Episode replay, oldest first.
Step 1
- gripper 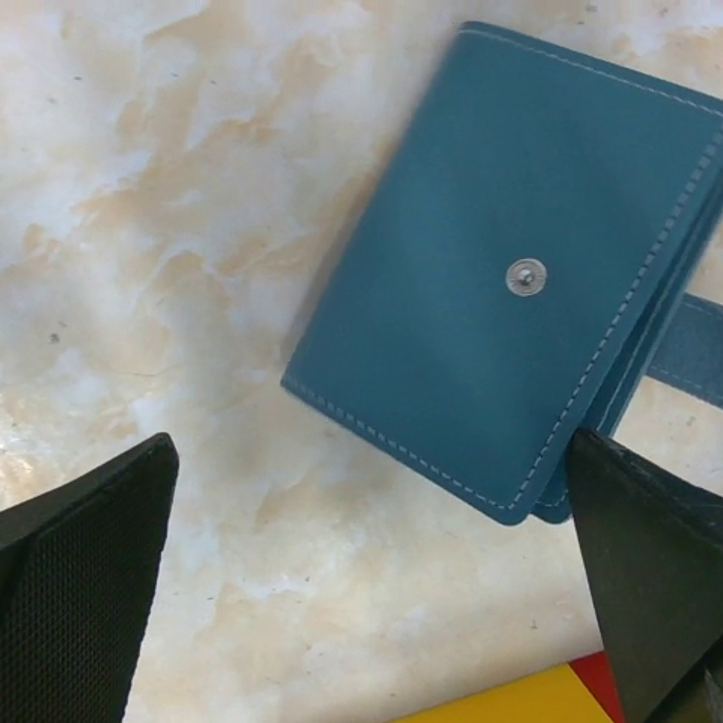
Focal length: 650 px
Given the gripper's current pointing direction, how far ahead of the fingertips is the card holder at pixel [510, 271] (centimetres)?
3.1 cm.
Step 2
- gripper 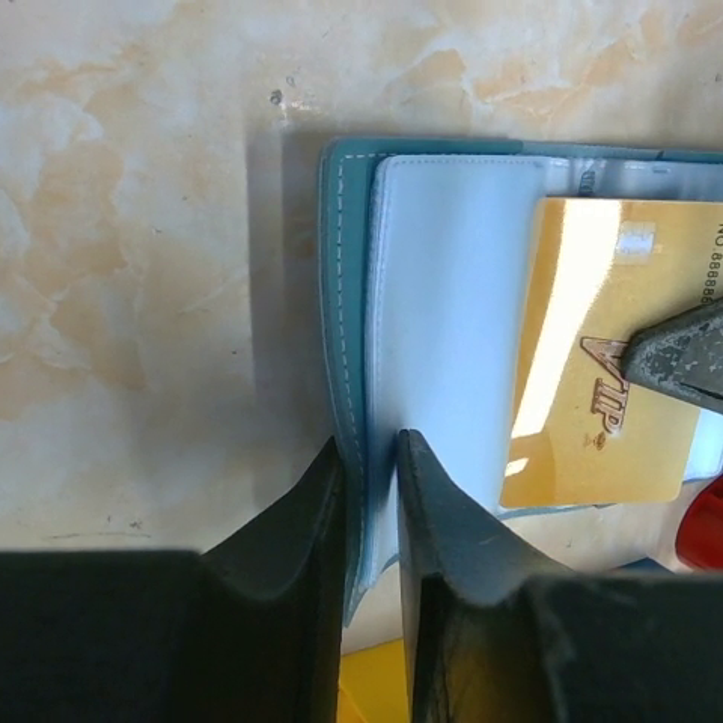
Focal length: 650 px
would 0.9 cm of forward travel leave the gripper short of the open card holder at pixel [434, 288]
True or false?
True.
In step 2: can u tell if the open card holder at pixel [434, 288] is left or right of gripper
Right.
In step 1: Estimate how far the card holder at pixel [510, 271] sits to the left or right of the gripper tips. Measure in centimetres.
Right: 3.1 cm.
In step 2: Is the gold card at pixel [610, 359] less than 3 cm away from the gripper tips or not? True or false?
False.
